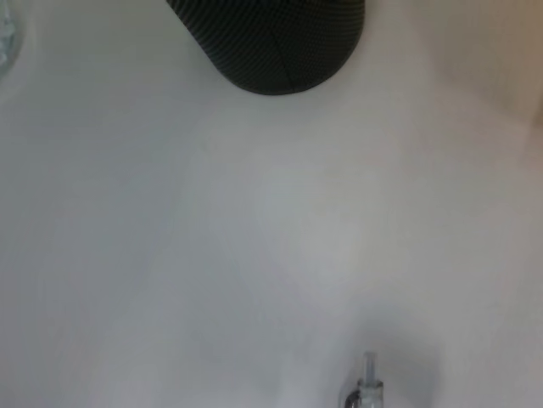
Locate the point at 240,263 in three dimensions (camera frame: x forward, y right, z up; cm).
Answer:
(23.7, -1.7, -2.7)

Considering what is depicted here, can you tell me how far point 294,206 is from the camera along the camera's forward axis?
23.6 centimetres

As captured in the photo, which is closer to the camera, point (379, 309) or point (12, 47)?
point (379, 309)

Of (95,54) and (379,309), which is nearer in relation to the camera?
(379,309)

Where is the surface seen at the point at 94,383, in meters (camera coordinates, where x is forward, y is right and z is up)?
(0.242, -0.085, -0.083)

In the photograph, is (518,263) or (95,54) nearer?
(518,263)

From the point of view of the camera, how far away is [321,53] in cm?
21.4

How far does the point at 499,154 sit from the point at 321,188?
0.256 feet

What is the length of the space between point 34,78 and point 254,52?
137 millimetres

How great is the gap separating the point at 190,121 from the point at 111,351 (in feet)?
0.377

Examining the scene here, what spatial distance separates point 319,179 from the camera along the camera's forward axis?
235 mm

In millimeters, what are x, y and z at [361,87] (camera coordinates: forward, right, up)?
(237, 39, 54)

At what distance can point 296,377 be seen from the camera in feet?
0.746

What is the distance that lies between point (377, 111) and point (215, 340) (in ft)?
0.420

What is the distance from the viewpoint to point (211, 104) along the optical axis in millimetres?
248

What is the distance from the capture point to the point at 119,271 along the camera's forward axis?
9.68 inches

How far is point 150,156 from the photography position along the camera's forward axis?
0.250m

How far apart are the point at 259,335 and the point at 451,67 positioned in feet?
0.485

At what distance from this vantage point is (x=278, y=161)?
0.786 ft

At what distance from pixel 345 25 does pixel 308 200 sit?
2.99 inches

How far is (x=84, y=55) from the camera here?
26.2 centimetres
